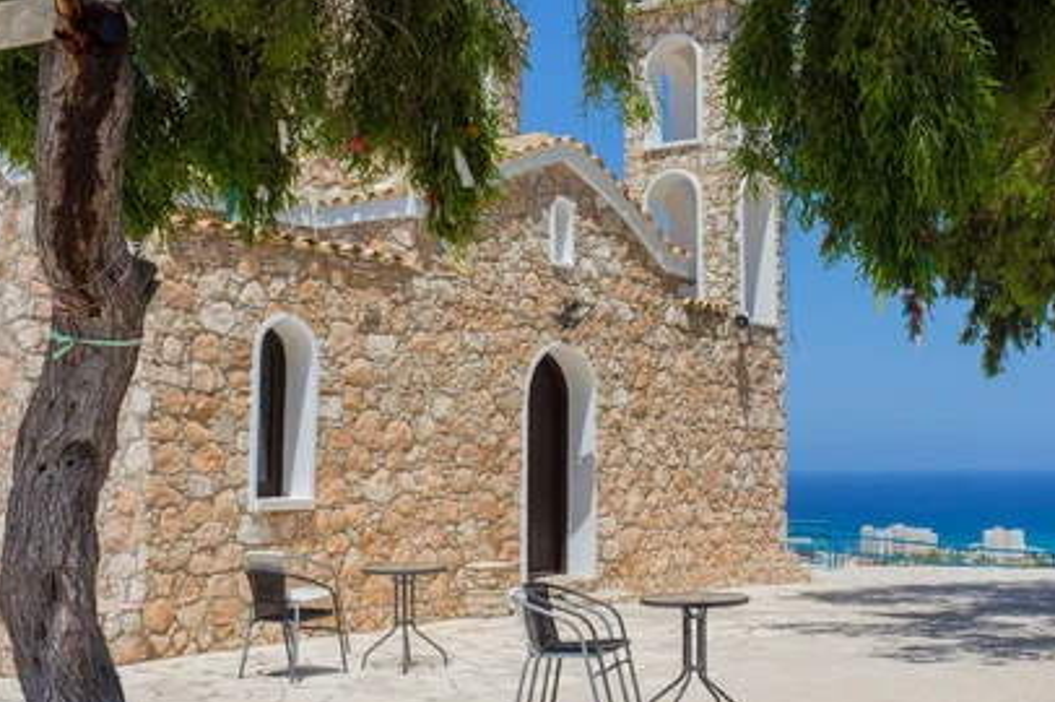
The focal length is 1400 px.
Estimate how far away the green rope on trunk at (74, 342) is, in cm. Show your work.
Endpoints: (47, 334), (140, 346)
Physical span: about 29.8 cm
Span in the image = sqrt((140 - 47)^2 + (346 - 334)^2) = 94 px
Depth = focal length * physical span / span in the image = 1400 * 29.8 / 94 = 443.8 cm
